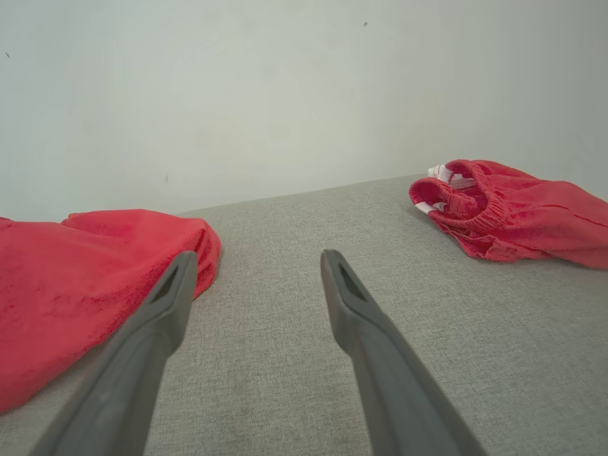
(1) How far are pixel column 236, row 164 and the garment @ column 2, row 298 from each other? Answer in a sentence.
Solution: The direct distance between pixel column 236, row 164 and the garment @ column 2, row 298 works out to 17.9 inches.
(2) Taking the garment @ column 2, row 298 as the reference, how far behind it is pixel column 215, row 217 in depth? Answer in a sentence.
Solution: Subtracting the depth of the garment @ column 2, row 298 from that of pixel column 215, row 217 gives 8.8 inches.
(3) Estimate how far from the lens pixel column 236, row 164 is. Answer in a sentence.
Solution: The distance from the camera to pixel column 236, row 164 is 23.3 inches.
